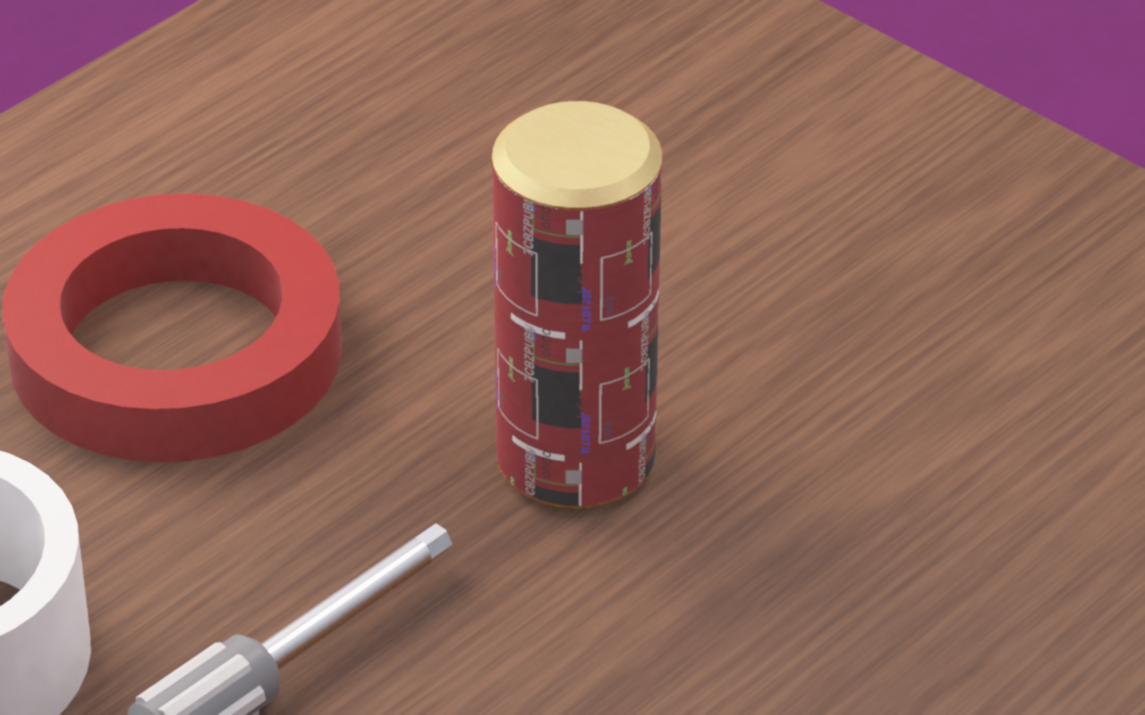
Measured in 3D, the distance from the can located at (576, 302) to the screwdriver located at (256, 665) is 0.15 m.
The depth at the can located at (576, 302) is 1.16 m.
Of the spot at (955, 176) and the screwdriver located at (256, 665), the one in front from the camera's view is the screwdriver located at (256, 665).
Of the spot at (890, 537) and the spot at (1033, 96), the shallower in depth is the spot at (890, 537).
